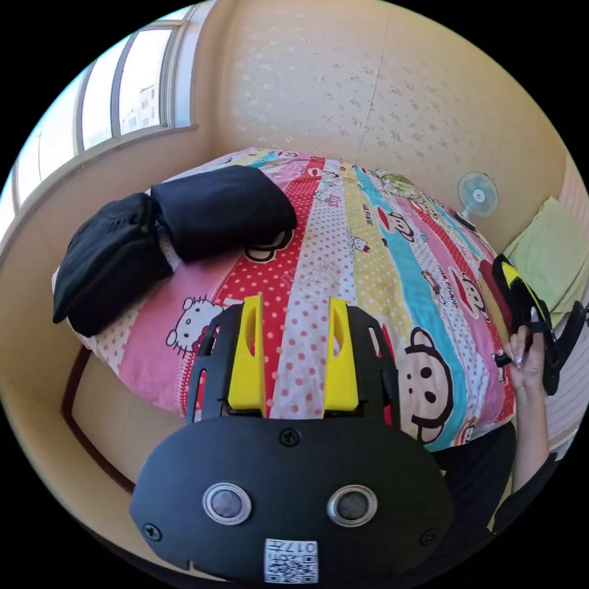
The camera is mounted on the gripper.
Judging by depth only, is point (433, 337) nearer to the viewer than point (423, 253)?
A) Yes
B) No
A
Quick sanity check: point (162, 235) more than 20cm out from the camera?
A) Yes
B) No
A
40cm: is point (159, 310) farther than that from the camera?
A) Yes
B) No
B
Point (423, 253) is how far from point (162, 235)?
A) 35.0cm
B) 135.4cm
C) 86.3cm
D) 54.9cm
C
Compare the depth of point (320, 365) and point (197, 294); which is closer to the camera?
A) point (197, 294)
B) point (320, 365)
B
